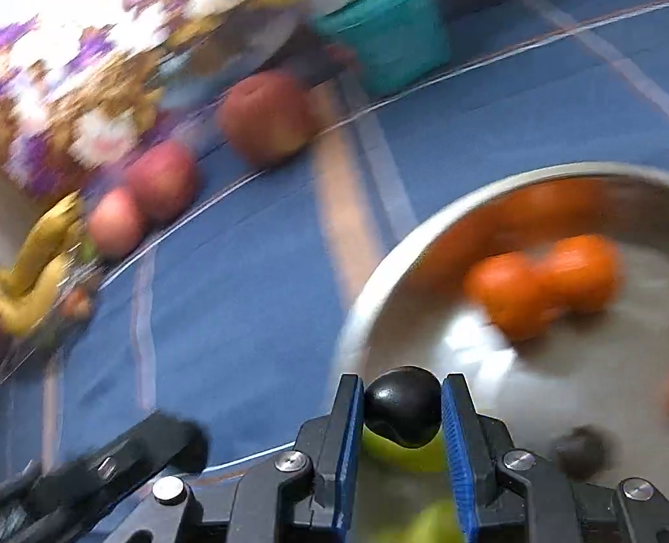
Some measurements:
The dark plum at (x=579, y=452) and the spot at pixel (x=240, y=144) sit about 31 centimeters from each other.
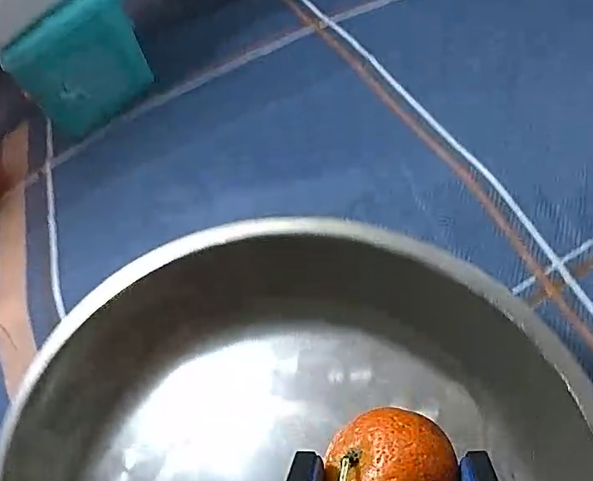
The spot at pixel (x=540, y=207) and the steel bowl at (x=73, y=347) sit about 20 centimeters from each other.
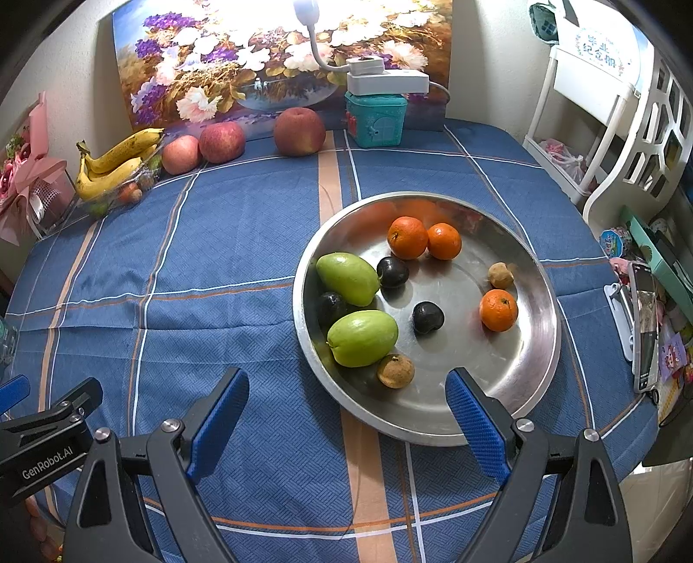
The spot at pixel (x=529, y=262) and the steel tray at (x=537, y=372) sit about 11 centimeters from each other.
